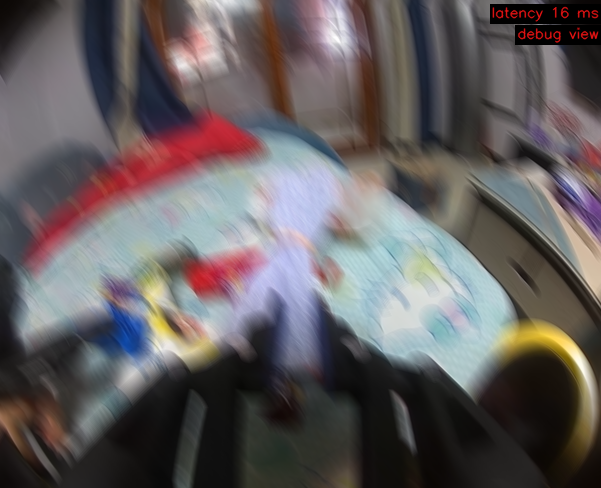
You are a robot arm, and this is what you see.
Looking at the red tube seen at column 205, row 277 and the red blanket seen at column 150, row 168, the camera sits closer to the red tube.
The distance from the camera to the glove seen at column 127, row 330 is 5.6 inches.
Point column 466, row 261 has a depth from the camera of 7.2 inches.
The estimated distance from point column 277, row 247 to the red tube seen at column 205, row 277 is 3.3 inches.
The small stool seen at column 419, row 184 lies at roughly 40.0 inches from the camera.
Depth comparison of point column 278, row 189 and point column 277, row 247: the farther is point column 278, row 189.
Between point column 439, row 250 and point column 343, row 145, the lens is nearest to point column 439, row 250.
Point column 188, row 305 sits 7.6 inches from the camera.
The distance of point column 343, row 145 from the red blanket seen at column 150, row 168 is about 70.1 inches.
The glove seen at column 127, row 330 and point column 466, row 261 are 12.3 inches apart.
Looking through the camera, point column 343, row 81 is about 61.8 inches away.
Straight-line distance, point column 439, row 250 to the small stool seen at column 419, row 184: 39.1 inches.
